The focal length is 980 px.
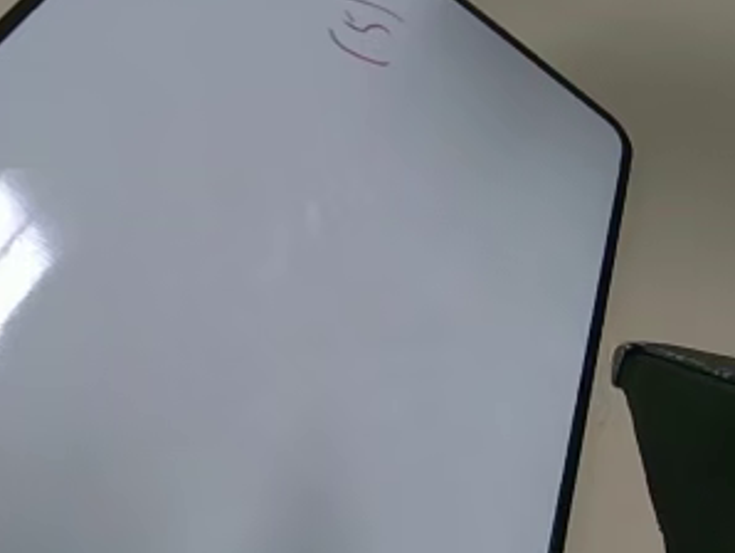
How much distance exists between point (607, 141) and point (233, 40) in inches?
6.81

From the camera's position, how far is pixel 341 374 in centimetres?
26.6

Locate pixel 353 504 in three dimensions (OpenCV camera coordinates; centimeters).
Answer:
(-0.4, 5.8, 24.8)

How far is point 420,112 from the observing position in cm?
34.5

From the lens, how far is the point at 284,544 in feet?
0.757

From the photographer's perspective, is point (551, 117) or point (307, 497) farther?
point (551, 117)

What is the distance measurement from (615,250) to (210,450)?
0.197 m

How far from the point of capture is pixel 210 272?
0.838ft

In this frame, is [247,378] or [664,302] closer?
[247,378]

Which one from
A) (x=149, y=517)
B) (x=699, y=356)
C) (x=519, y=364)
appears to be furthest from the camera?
(x=519, y=364)

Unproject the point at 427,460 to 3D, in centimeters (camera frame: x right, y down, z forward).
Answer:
(1.6, 5.0, 26.9)

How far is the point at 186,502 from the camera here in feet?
0.724

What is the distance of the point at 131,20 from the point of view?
27.9 centimetres

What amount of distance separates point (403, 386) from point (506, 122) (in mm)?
137

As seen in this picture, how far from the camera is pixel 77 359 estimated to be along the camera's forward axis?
8.67 inches

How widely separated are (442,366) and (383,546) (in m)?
0.062

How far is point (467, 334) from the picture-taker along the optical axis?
0.994ft

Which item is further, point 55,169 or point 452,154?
point 452,154

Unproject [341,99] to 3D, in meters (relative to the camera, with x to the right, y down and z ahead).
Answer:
(-0.009, -0.058, 0.322)

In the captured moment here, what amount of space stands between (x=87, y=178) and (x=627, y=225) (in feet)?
0.748

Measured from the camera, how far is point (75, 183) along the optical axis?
24.2 cm

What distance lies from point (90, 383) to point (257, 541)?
5.4cm

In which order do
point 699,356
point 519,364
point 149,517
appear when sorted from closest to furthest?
point 699,356 < point 149,517 < point 519,364
